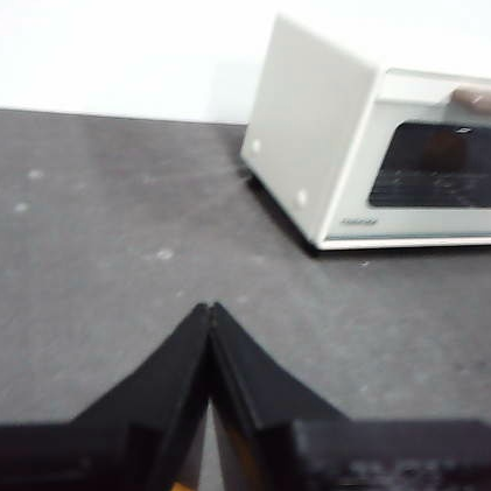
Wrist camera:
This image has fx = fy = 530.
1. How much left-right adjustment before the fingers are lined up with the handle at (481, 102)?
Right 22.1 centimetres
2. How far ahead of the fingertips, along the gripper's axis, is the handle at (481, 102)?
Roughly 33.3 centimetres
